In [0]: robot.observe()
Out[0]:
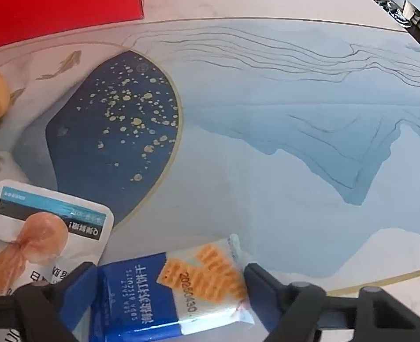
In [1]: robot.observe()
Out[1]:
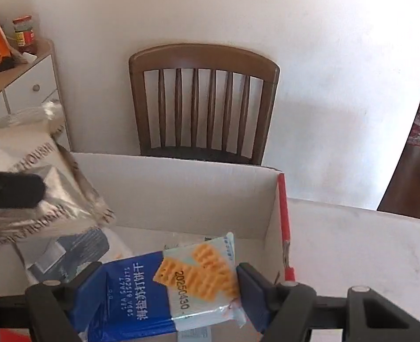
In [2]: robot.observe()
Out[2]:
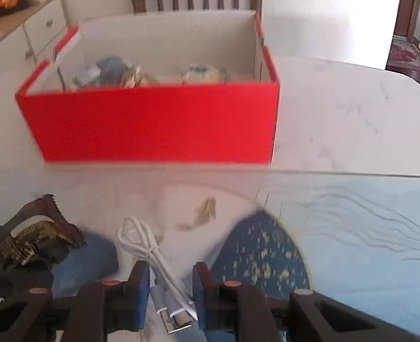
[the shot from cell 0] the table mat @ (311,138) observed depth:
22.6 cm
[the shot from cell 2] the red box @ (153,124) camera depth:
33.2 cm
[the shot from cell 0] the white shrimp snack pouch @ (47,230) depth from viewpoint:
15.9 cm
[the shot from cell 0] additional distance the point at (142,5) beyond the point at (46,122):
8.4 cm
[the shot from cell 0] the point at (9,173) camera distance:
20.1 cm
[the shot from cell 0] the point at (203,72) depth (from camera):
26.9 cm
